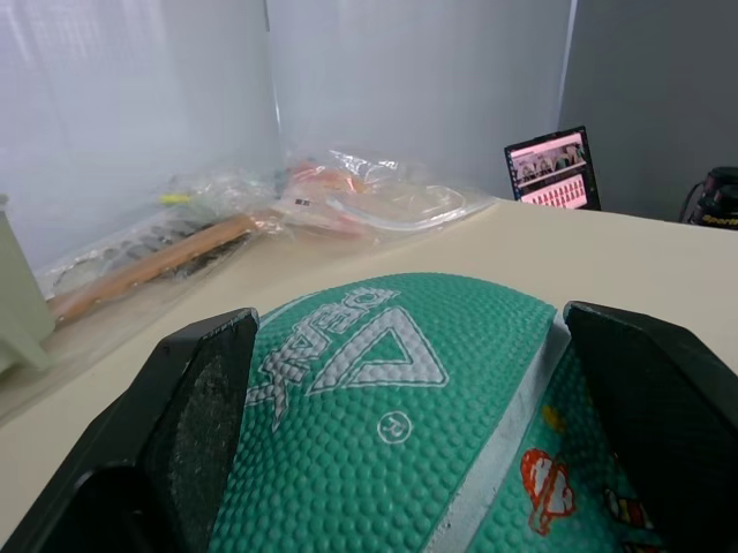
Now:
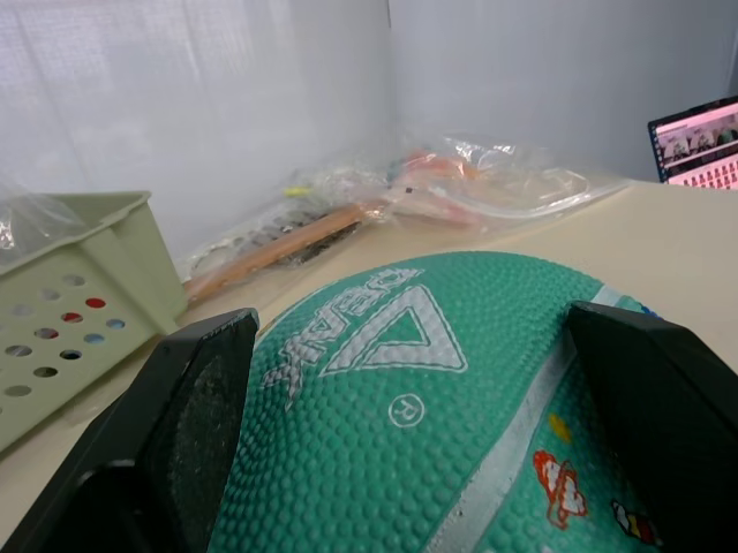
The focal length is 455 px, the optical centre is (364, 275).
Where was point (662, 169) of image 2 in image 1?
[516, 189]
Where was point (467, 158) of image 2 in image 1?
[355, 172]
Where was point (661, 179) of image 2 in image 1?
[515, 197]
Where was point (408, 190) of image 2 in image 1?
[298, 202]
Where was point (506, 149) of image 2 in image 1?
[390, 164]
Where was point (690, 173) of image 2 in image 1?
[536, 192]
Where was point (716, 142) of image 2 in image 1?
[555, 167]
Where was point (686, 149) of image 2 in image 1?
[533, 172]
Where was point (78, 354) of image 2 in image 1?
out of view
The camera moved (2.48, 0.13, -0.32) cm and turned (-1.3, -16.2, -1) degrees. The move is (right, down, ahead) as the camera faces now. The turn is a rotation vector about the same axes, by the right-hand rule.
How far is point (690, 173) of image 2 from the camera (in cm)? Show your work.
Match in image 1: (536, 192)
Lens distortion: too large to triangulate
Estimated depth: about 88.1 cm
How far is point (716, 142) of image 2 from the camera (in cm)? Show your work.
Match in image 1: (555, 167)
Lens distortion: too large to triangulate
Estimated depth: about 90.6 cm
